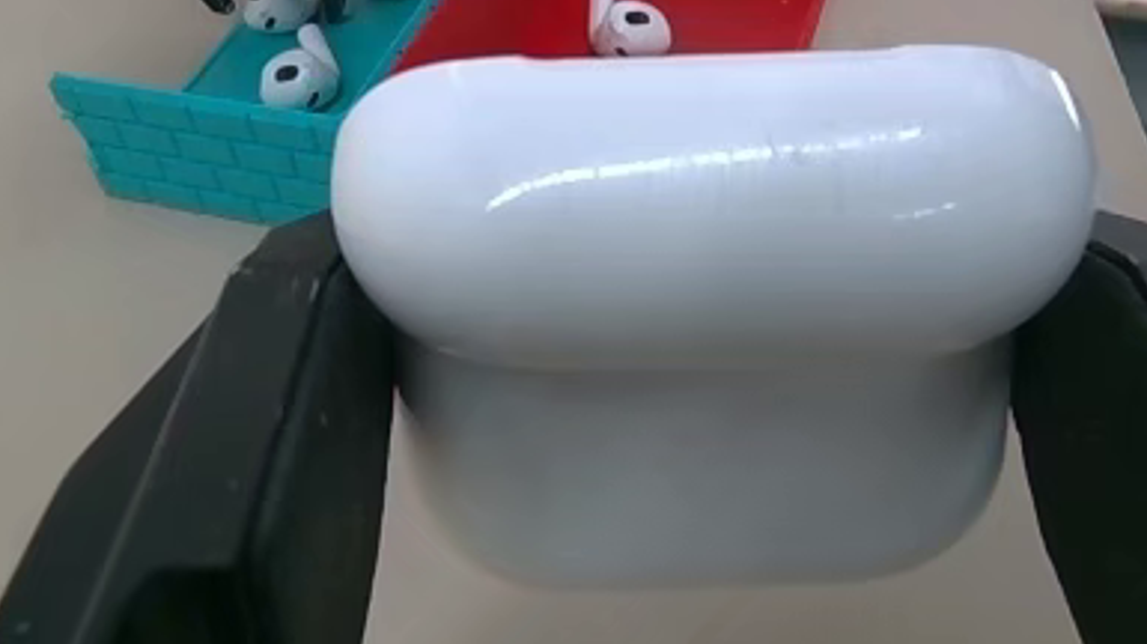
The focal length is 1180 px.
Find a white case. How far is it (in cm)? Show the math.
Location: (722, 302)
Edge pixels: (401, 328), (1041, 309)
Apparent size = √((1041 − 401)² + (328 − 309)²) = 640 px
Physical size ≈ 4.3 cm
Distance from the camera = focal length × physical size / apparent size = 1180 × 4.3 / 640 = 7.9 cm
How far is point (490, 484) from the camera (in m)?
0.092
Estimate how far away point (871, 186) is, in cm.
7.4
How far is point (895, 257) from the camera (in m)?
0.073
